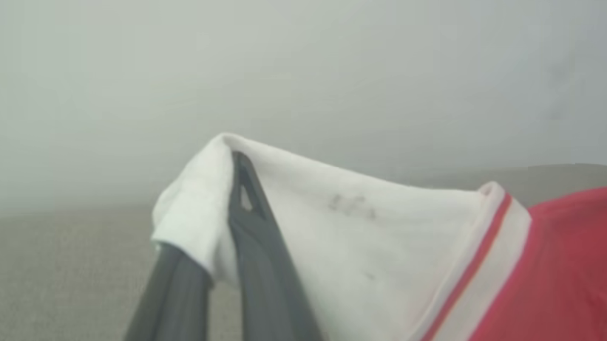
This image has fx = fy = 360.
**distance the point at (553, 110) and the point at (466, 24)
[A] 0.148 metres
[B] 0.296 metres**
[B]

**How much farther from the viewer is the point at (553, 110) than the point at (174, 144)?
[A] 0.199 metres
[B] 0.059 metres
[C] 0.108 metres**
[A]

**Let me know the depth of the point at (121, 64).
[A] 0.270 metres
[B] 0.499 metres**
[B]

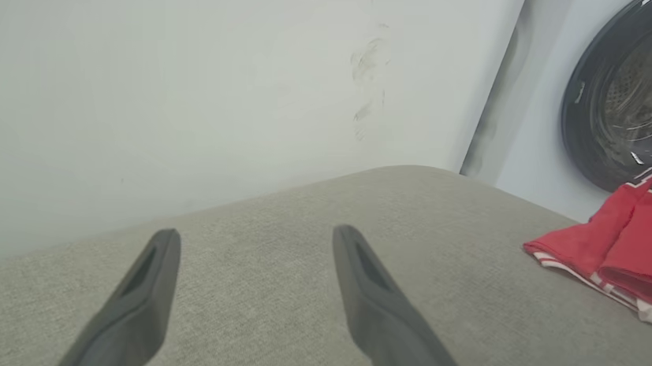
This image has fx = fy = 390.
**distance the point at (195, 204) and the point at (631, 255)
[A] 1.021 metres
[B] 0.473 metres**
[B]

**How much farther from the viewer is the point at (195, 204) than the point at (631, 255)?
[A] 0.218 metres
[B] 0.046 metres
[C] 0.100 metres
[D] 0.021 metres**
[A]

**Let me know the depth of the point at (327, 59).
[A] 0.615 metres
[B] 0.306 metres
[C] 1.238 metres**
[A]

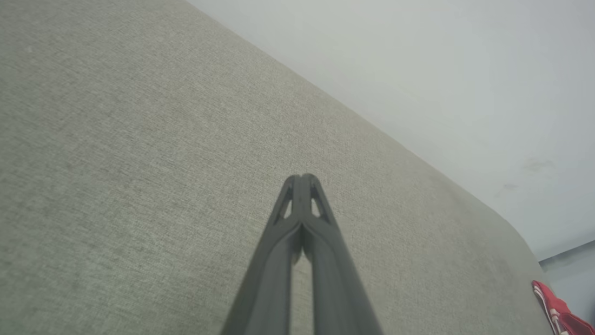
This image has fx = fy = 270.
**distance the point at (518, 239) and the point at (94, 241)
[A] 0.431 metres
[B] 0.261 metres
[C] 1.177 metres
[D] 0.712 metres**
[D]

**How much farther from the viewer is the point at (518, 239) than the point at (140, 118)?
[A] 0.322 metres
[B] 0.524 metres**
[A]

**Let me know the depth of the point at (229, 58).
[A] 0.198 metres
[B] 0.339 metres**
[B]

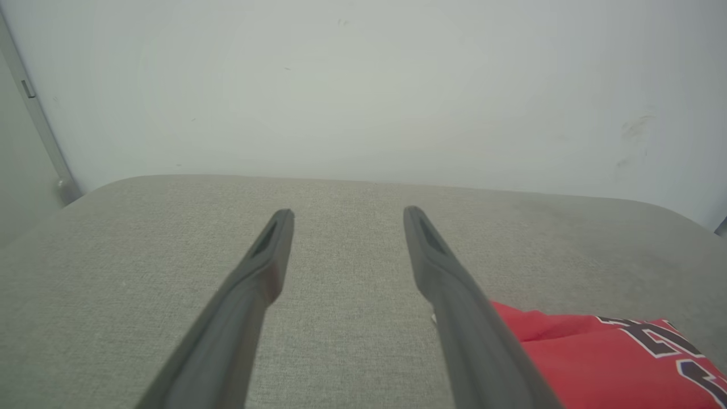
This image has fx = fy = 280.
**distance the point at (247, 59) and the point at (324, 159)
[A] 0.260 metres
[B] 0.364 metres**
[A]

**Let me know the depth of the point at (649, 195).
[A] 1.547 metres
[B] 0.756 metres
[C] 1.082 metres**
[B]

